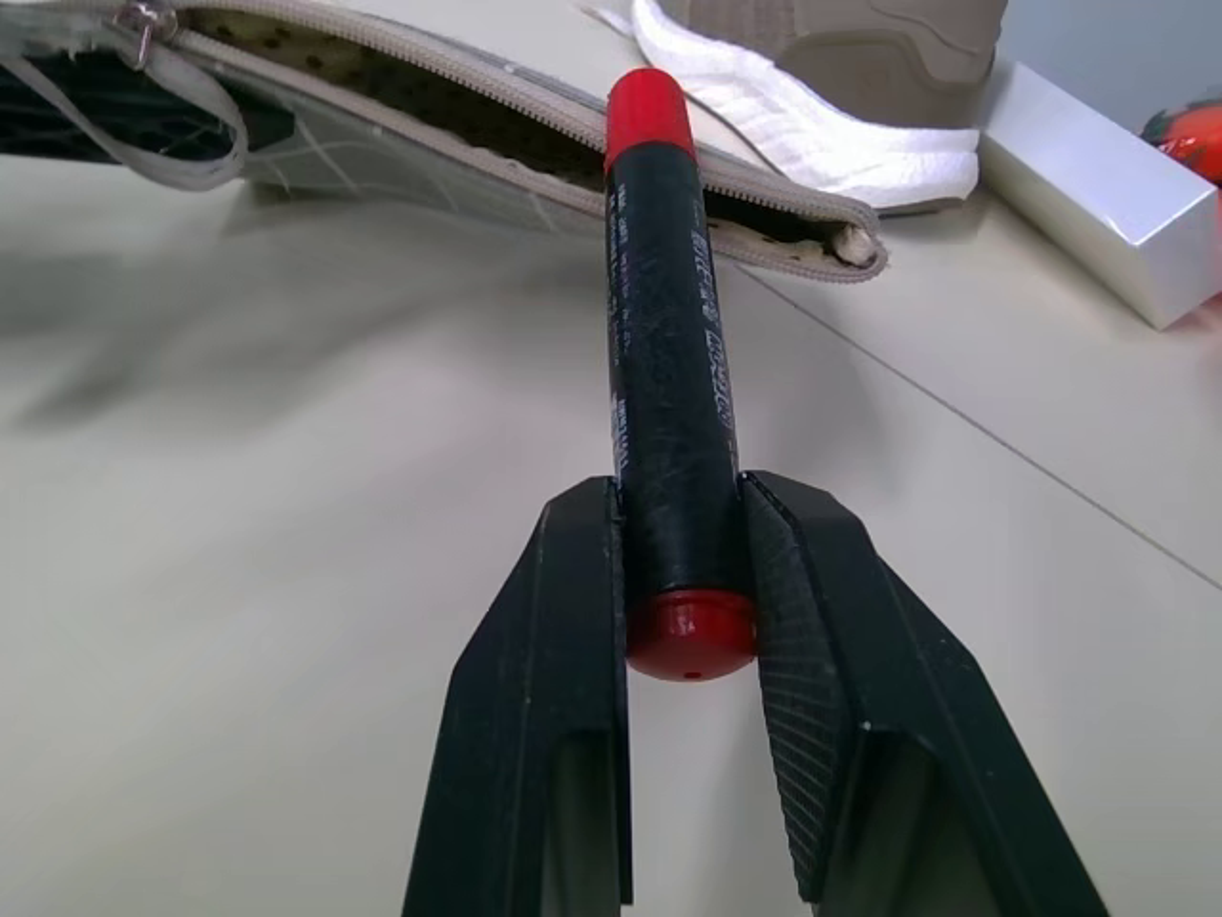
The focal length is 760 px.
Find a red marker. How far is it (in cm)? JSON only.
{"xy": [669, 411], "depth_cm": 10.2}
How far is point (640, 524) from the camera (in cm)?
9.4
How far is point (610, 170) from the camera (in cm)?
14.0
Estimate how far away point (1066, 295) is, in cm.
34.7
